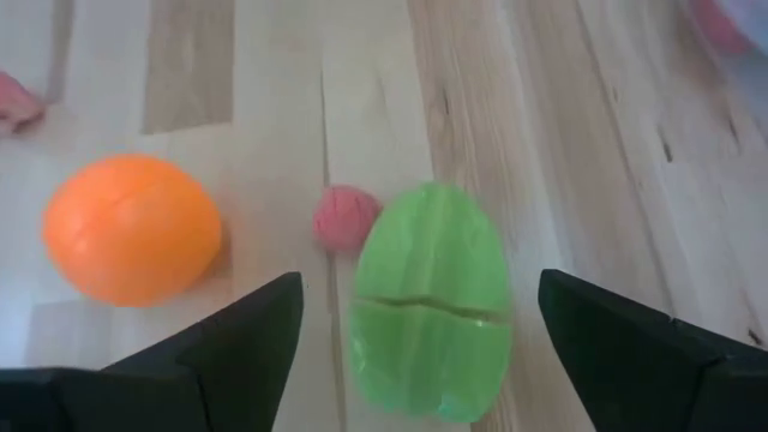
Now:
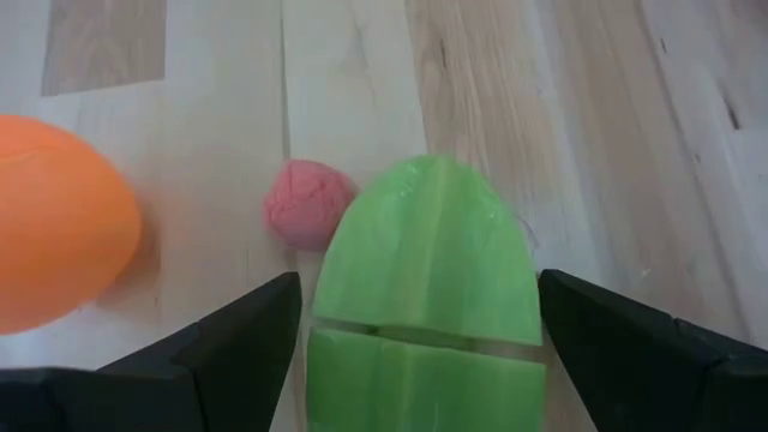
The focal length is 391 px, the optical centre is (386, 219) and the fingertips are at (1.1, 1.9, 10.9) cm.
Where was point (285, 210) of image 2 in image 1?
[330, 223]
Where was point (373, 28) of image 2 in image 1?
[392, 83]
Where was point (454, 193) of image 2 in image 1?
[451, 211]
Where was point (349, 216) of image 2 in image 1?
[377, 227]
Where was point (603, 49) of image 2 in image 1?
[568, 97]
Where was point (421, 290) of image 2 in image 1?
[427, 277]
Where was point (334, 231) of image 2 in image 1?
[366, 237]
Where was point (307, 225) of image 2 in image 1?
[347, 233]
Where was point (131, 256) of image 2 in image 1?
[214, 255]
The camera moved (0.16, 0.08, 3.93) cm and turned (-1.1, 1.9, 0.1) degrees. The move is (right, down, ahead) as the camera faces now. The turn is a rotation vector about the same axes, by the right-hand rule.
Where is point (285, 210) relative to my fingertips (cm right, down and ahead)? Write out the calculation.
In image 1: (330, 223)
Lens distortion: small
Without the rotation = (330, 223) rotated by (1.1, -1.9, -0.1) degrees = (317, 216)
Shift in x = 317 - 285 = 32 px
Pixels from centre = 317 - 386 = -69 px
Depth = (focal length * move right - pixels from centre * move ahead) / shift = (391 * 0.16 - (-69) * 3.93) / 32 = (62.56 - (-271.17)) / 32 = 333.73 / 32 = 10.4 cm
Right of the camera = (x - centre x) * depth / focal length = (285 - 386) * 10.4 / 391 = -2.7 cm
Down from the camera = (y - centre y) * depth / focal length = (210 - 219) * 10.4 / 391 = -0.2 cm
Offset = (right, down, depth) - fingertips = (-2.7, -0.2, 10.4) - (1.1, 1.9, 10.9) = (-3.8, -2.1, -0.5) cm
Between the fingers? no
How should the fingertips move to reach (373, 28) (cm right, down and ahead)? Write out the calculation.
In image 1: (392, 83)
Lens distortion: small
Without the rotation = (392, 83) rotated by (1.1, -1.9, -0.1) degrees = (379, 75)
Shift in y = 75 - 28 = 47 px
Pixels from centre = 75 - 219 = -144 px
Depth = (focal length * move down - pixels from centre * move ahead) / shift = (391 * 0.08 - (-144) * 3.93) / 47 = (31.28 - (-565.92)) / 47 = 597.2 / 47 = 12.7 cm
Right of the camera = (x - centre x) * depth / focal length = (373 - 386) * 12.7 / 391 = -0.4 cm
Down from the camera = (y - centre y) * depth / focal length = (28 - 219) * 12.7 / 391 = -6.2 cm
Offset = (right, down, depth) - fingertips = (-0.4, -6.2, 12.7) - (1.1, 1.9, 10.9) = (-1.5, -8.1, 1.8) cm
Between the fingers? no
